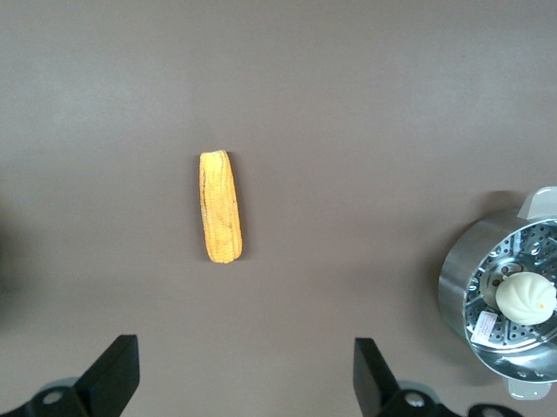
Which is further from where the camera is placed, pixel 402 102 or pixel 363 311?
pixel 363 311

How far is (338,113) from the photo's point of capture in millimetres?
516

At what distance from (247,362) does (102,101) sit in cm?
44.5

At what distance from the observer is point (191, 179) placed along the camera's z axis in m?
0.525

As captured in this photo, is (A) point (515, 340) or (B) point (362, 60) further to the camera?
(A) point (515, 340)

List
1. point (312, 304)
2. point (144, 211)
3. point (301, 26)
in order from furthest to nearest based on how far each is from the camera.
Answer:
point (312, 304) → point (144, 211) → point (301, 26)

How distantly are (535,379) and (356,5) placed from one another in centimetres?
57.3

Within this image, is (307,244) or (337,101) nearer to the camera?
(337,101)

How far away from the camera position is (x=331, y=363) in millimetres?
585

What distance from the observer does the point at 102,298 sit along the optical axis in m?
0.552

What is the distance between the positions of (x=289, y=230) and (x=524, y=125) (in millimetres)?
369

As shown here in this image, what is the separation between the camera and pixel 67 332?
22.04 inches

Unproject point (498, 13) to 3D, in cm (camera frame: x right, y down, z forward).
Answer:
(29.9, -26.5, 50.1)

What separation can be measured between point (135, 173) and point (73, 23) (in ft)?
0.696

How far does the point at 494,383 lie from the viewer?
0.601 metres

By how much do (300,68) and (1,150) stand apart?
1.424 feet

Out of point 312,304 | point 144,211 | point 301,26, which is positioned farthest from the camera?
point 312,304

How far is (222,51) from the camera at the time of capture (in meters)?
0.496

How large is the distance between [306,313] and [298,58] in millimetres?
374

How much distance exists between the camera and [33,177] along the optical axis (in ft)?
1.695

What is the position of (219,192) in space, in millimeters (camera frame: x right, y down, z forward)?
(-78, -21, 489)

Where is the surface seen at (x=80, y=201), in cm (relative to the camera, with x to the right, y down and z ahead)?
(-28.7, -1.0, 52.5)

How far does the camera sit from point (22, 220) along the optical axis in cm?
52.7
